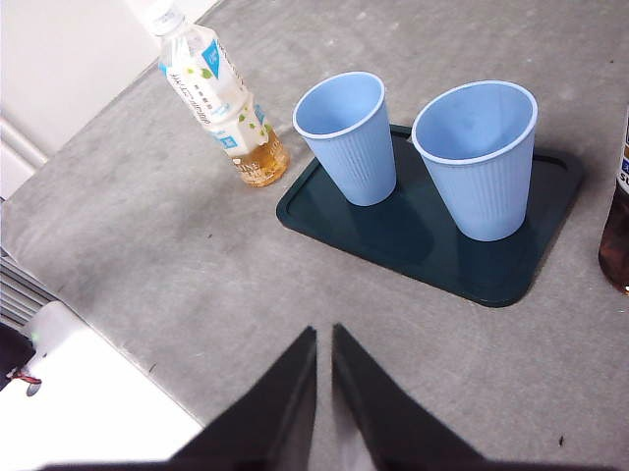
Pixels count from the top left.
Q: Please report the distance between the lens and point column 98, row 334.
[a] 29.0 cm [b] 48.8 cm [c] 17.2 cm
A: b
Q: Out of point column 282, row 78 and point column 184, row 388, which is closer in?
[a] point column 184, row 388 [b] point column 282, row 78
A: a
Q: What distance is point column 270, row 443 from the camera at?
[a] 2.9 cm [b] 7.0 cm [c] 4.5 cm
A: b
